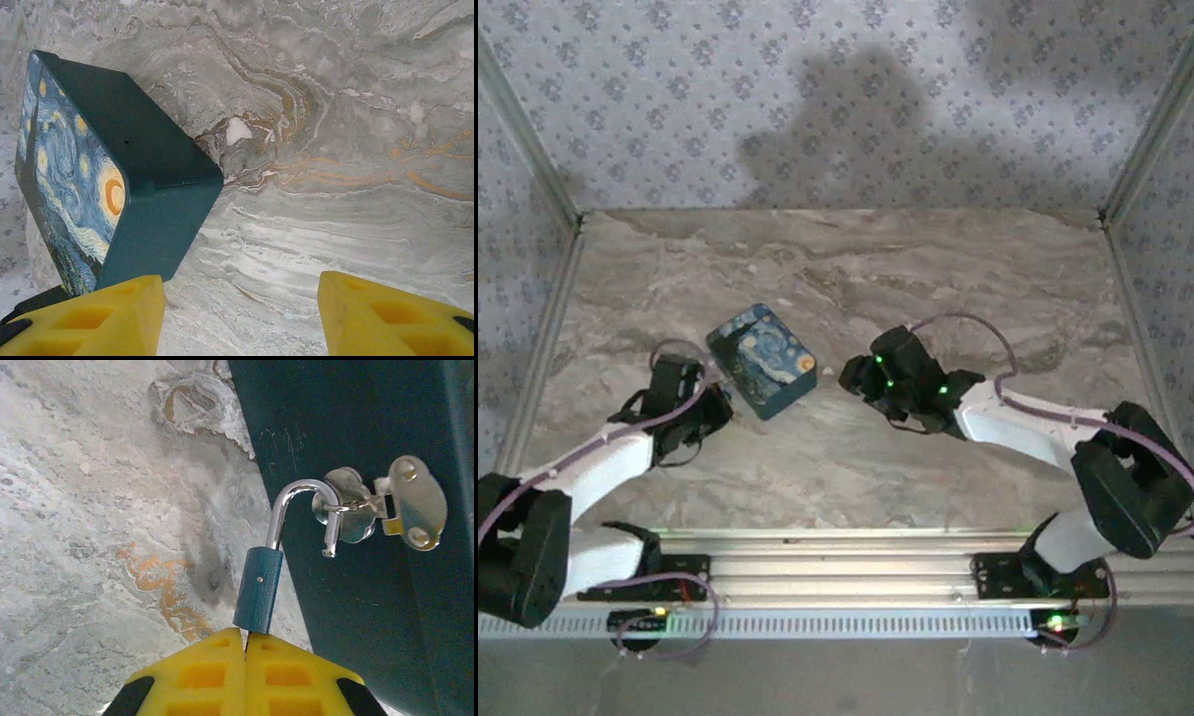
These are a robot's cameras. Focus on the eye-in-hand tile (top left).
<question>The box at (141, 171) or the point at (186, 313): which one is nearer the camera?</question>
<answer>box at (141, 171)</answer>
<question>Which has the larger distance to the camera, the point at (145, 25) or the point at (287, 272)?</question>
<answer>point at (145, 25)</answer>
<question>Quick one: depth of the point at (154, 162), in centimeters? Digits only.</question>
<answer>16.6</answer>
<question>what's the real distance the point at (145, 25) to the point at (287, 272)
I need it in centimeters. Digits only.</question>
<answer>23.3</answer>
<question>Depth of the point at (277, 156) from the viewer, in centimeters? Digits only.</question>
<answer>17.7</answer>
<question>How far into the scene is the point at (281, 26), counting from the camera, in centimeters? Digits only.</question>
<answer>16.9</answer>
